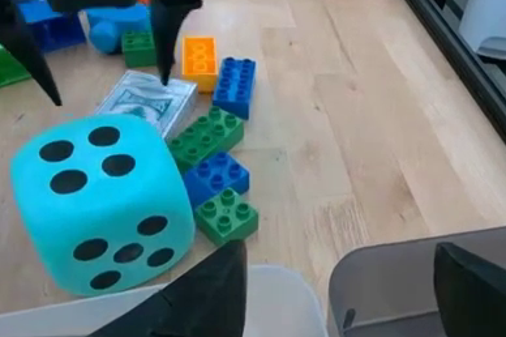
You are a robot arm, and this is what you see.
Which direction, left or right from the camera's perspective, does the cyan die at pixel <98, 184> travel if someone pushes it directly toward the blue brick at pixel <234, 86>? right
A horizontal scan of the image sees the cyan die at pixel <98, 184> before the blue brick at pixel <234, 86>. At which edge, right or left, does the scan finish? right
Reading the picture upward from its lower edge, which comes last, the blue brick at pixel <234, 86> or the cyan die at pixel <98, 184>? the blue brick
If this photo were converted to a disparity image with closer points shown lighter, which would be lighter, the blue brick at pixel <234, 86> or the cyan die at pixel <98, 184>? the cyan die
